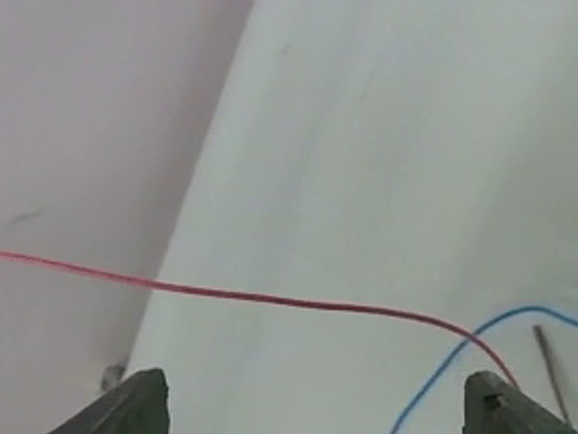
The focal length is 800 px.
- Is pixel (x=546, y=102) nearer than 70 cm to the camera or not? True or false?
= True.
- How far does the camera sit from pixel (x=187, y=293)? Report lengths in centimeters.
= 62.8
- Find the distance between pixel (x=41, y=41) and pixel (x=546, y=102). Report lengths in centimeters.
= 48.3
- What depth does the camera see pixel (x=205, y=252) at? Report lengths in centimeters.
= 61.5
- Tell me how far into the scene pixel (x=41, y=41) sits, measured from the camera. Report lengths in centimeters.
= 68.0
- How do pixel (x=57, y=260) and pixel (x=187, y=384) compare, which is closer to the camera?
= pixel (x=187, y=384)
